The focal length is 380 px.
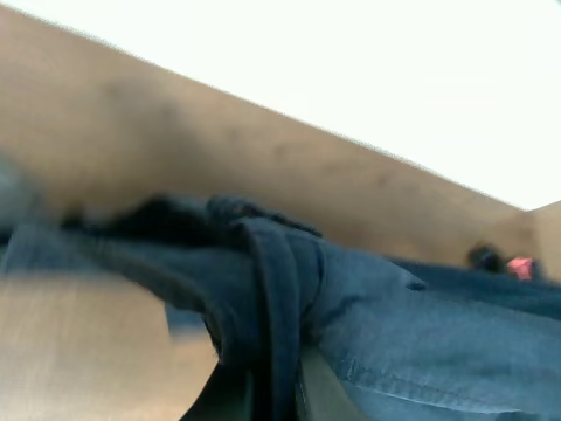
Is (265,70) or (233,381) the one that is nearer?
(233,381)

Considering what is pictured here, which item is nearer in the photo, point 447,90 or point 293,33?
point 293,33

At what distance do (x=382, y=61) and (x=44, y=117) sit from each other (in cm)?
50.8

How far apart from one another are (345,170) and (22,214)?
551 mm

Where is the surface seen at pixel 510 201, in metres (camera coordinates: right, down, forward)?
(0.620, -0.023, 1.030)

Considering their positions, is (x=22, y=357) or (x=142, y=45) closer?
(x=22, y=357)

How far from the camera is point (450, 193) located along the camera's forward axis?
91.9cm

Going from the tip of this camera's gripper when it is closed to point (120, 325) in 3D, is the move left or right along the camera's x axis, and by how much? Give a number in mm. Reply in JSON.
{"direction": "left", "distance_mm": 197}

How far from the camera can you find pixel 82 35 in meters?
0.582

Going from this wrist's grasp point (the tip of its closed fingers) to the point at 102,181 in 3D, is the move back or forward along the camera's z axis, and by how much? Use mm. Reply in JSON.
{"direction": "forward", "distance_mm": 426}

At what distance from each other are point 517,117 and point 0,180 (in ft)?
2.802

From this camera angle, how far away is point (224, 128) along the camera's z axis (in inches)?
25.87

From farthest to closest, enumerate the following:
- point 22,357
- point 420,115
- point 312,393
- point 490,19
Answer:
point 420,115 > point 490,19 > point 22,357 > point 312,393

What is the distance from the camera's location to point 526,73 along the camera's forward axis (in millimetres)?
629

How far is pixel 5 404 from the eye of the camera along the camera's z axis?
15.34 inches

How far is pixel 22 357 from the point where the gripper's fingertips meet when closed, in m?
0.442

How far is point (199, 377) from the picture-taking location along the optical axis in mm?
494

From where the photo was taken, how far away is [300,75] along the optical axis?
63.7 centimetres

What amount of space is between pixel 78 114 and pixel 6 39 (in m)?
0.143

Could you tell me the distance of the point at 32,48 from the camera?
53.9cm

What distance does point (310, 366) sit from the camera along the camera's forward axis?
0.070 m

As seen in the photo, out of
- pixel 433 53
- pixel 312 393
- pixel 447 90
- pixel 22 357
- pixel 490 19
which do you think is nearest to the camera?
pixel 312 393

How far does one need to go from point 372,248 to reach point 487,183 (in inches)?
16.97

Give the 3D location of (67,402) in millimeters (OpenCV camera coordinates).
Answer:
(-239, 215, 416)

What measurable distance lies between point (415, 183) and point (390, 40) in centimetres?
37.9

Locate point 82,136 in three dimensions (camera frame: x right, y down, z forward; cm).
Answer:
(-28.1, -10.5, 53.0)

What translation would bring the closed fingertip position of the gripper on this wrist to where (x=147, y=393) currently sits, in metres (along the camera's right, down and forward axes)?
(-0.159, 0.190, 0.363)
